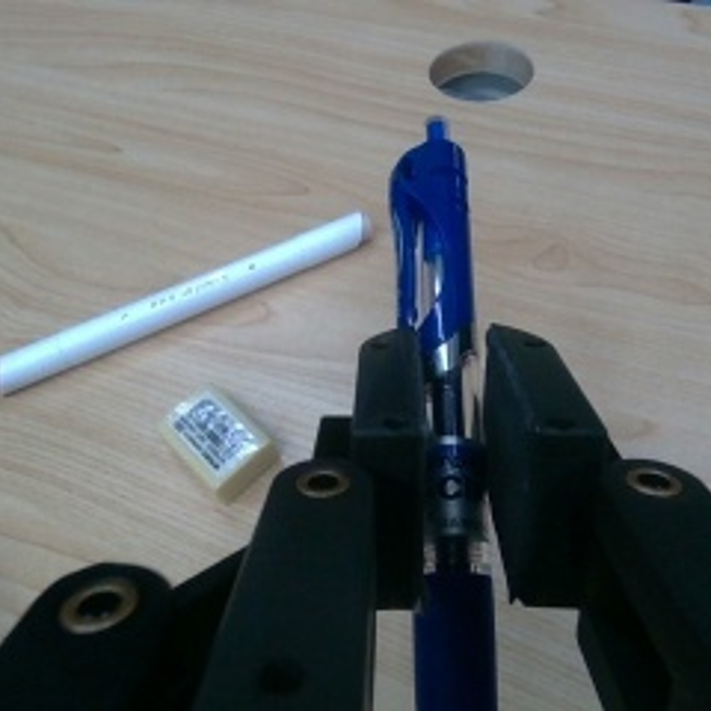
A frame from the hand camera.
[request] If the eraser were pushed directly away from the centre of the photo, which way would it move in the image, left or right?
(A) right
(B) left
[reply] B
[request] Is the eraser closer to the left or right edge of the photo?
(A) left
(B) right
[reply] A
